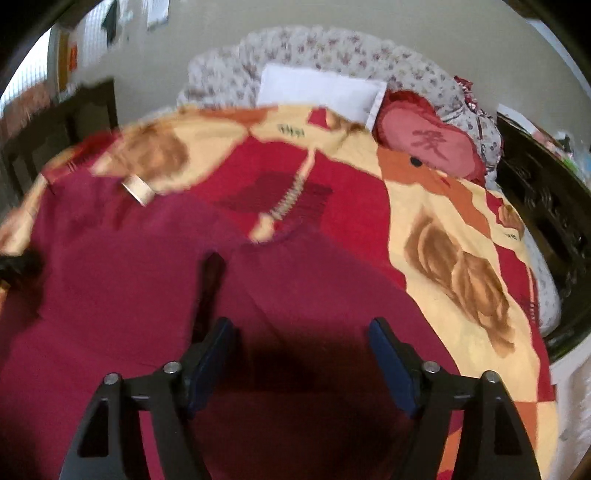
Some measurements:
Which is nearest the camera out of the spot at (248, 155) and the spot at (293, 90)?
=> The spot at (248, 155).
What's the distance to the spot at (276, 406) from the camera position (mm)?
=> Approx. 96 millimetres.
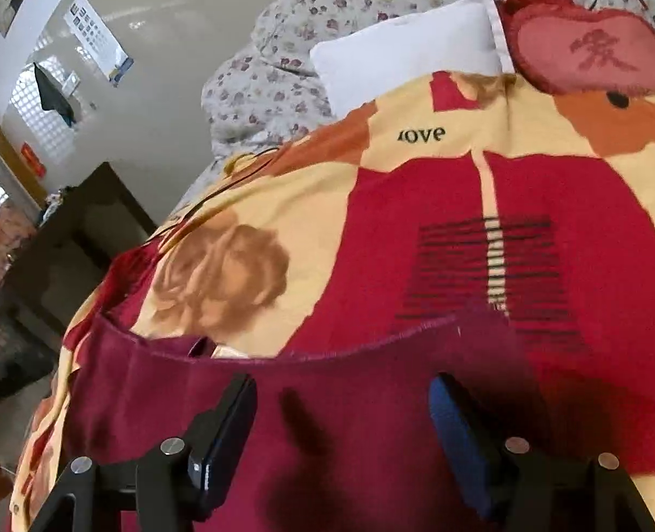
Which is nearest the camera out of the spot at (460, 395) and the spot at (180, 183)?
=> The spot at (460, 395).
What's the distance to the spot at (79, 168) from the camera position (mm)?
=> Approx. 1488 millimetres.
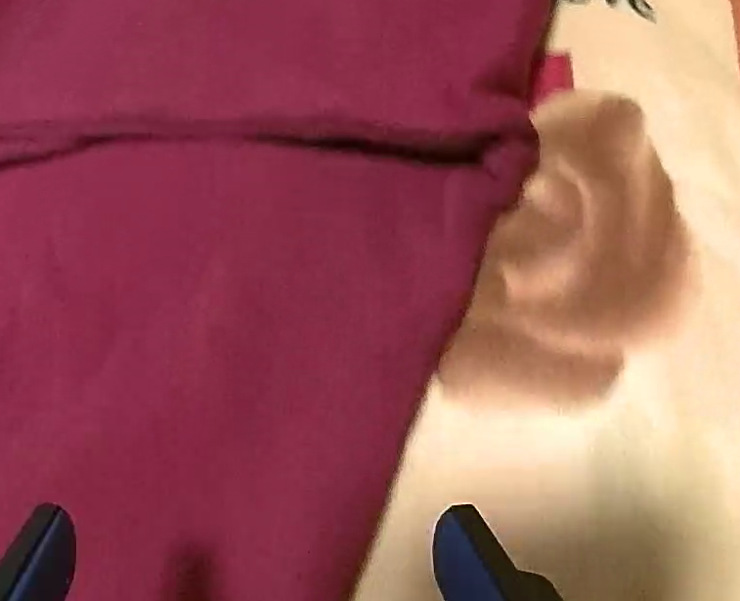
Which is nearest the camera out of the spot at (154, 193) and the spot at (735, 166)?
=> The spot at (735, 166).
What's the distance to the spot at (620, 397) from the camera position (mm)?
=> Approx. 160 millimetres.
